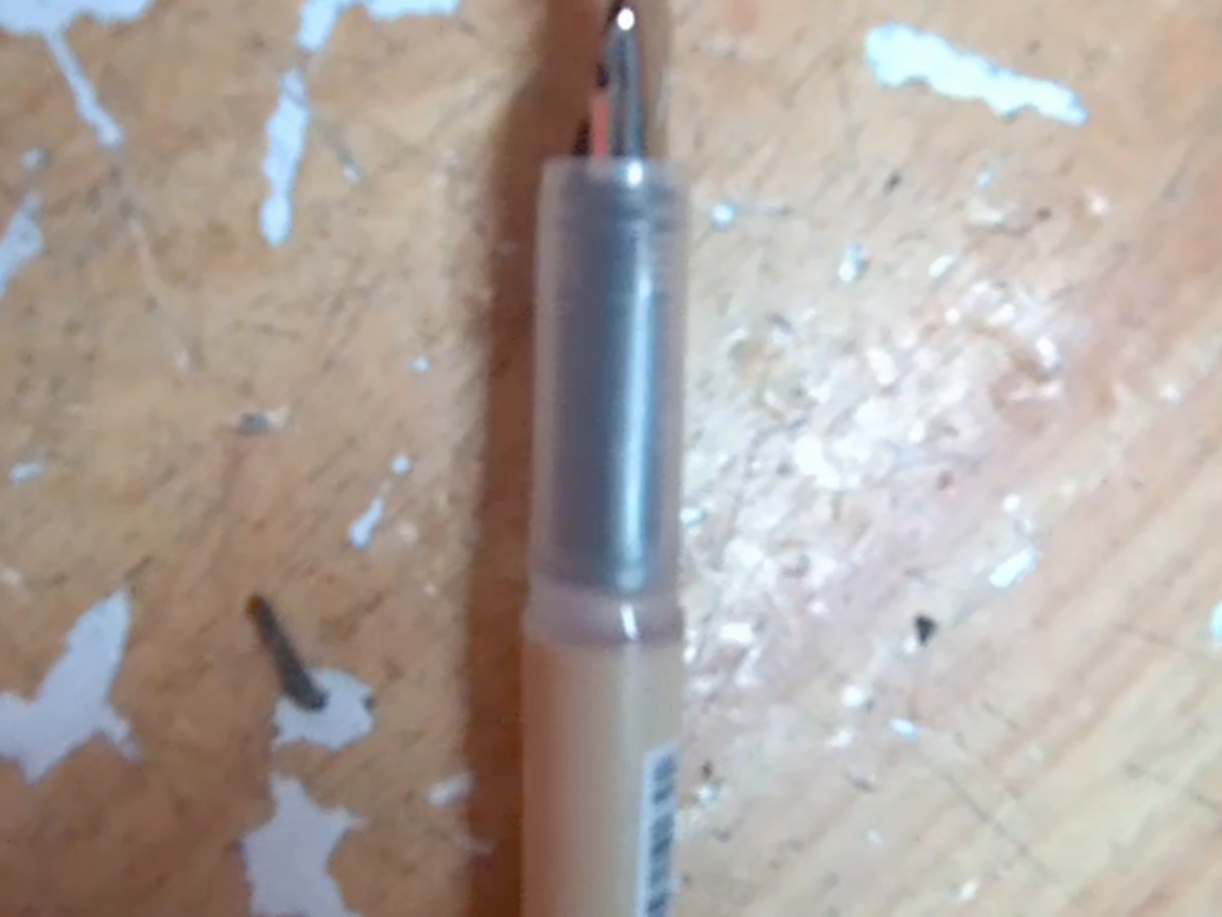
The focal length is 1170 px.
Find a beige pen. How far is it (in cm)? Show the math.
Position in the image: (609, 203)
Edge pixels: (523, 732), (678, 733)
Size in the image = sqrt((678 - 523)^2 + (733 - 732)^2) = 155 px
Real size ≈ 1.1 cm
Depth = focal length * real size / size in the image = 1170 * 1.1 / 155 = 8.3 cm
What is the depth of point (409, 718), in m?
0.09
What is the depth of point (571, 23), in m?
0.08
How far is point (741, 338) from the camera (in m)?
0.09
